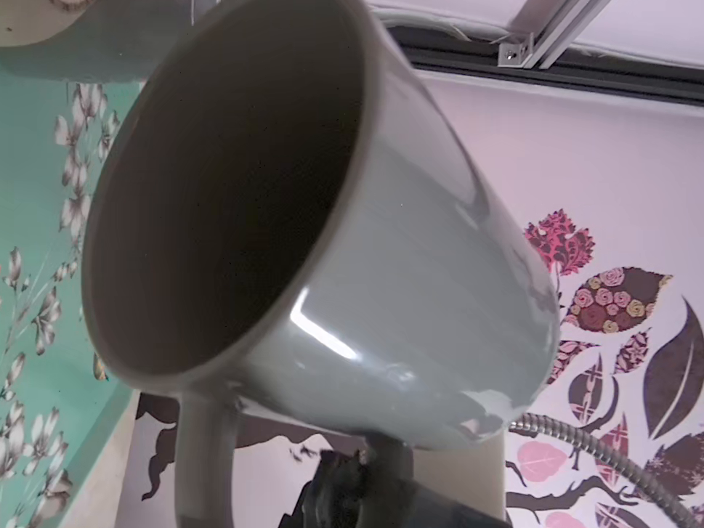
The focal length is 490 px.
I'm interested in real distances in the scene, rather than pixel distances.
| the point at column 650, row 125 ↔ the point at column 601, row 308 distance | 9.1 inches |
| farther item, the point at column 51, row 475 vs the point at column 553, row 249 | the point at column 553, row 249 |
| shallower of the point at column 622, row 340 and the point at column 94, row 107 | the point at column 94, row 107 |
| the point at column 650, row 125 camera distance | 29.5 inches |
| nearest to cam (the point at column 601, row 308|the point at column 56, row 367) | the point at column 56, row 367 |
